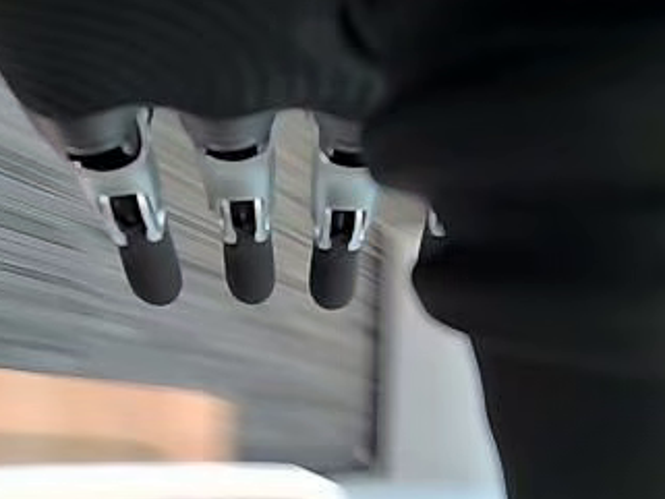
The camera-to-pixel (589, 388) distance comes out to 6.6 cm.
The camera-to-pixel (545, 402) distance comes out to 7.0 cm.
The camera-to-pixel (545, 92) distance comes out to 6.0 cm.
